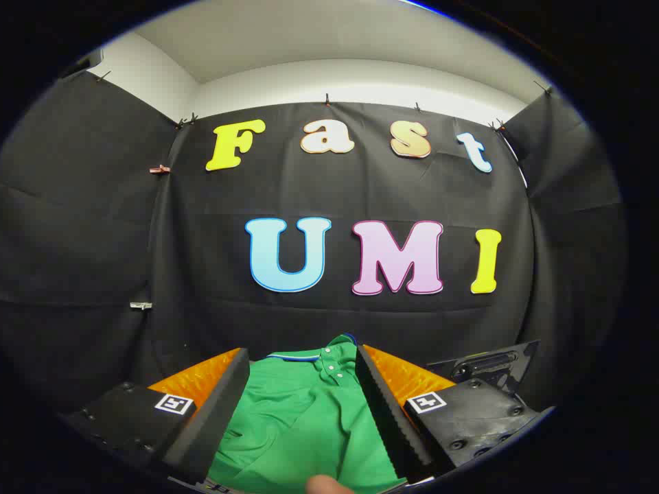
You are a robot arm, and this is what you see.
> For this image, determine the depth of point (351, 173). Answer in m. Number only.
0.880
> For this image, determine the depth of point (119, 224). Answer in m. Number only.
0.584
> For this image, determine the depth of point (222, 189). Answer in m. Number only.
0.857
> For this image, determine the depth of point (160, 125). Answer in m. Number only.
0.716
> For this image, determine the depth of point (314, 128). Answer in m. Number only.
0.906
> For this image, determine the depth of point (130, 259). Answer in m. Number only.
0.649
